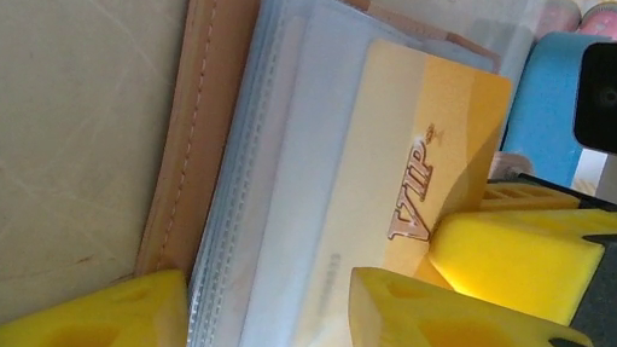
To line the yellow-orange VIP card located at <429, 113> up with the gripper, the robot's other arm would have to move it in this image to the left.
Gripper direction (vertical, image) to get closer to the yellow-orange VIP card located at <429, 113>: up.
